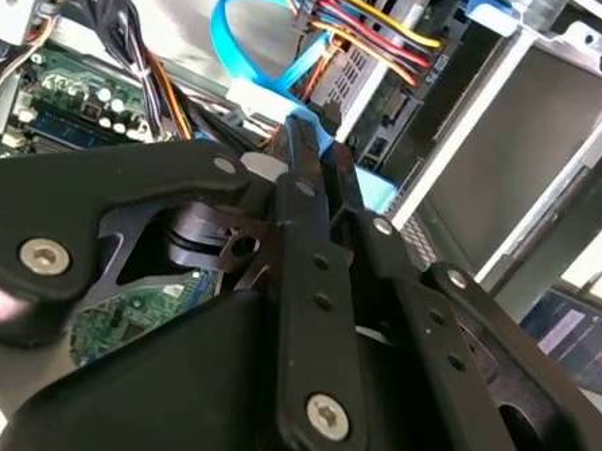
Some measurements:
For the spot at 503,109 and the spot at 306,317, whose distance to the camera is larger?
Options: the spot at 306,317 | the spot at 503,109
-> the spot at 503,109
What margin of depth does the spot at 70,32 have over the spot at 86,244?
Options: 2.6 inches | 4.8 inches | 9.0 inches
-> 9.0 inches
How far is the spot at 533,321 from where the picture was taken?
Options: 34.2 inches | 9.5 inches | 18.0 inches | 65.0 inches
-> 18.0 inches
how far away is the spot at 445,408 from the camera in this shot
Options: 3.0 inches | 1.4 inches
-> 3.0 inches
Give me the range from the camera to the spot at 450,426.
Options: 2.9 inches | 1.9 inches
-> 2.9 inches
